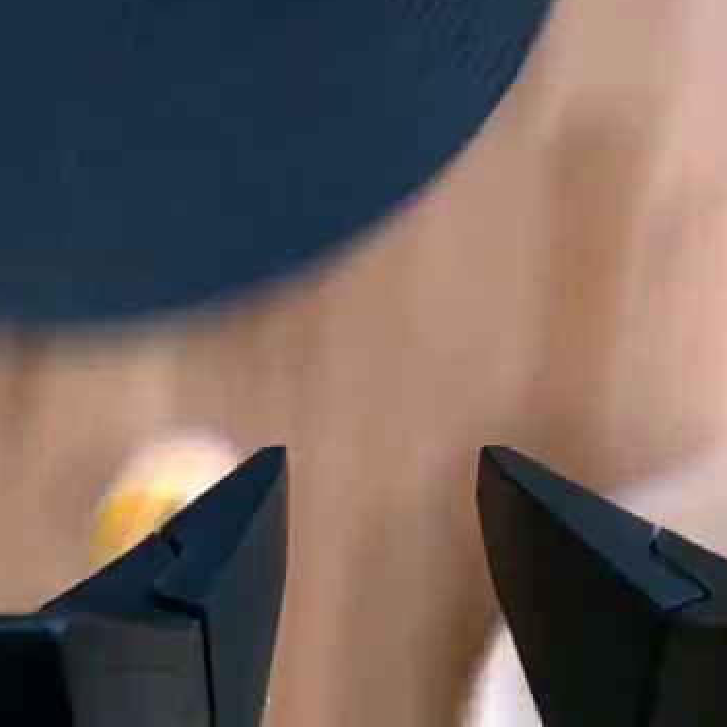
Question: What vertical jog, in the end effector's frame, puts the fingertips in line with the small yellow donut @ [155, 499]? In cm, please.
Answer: down by 7.3 centimeters

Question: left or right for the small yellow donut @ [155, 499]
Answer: left

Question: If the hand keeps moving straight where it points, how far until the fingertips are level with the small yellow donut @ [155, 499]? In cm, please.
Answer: 10.6 centimeters

